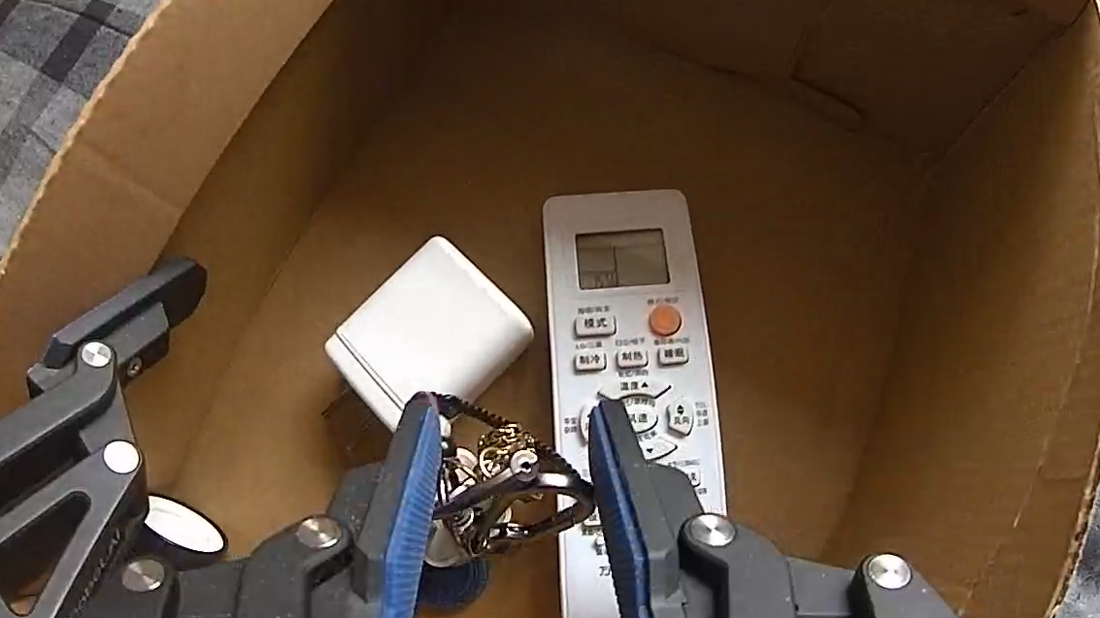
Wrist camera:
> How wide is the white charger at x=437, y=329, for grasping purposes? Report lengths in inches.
Approx. 2.0 inches
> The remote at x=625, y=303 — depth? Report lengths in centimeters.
Approx. 17.4 centimeters
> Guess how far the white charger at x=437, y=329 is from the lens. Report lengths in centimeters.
Approx. 16.7 centimeters
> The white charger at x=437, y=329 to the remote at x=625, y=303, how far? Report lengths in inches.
Approx. 2.2 inches
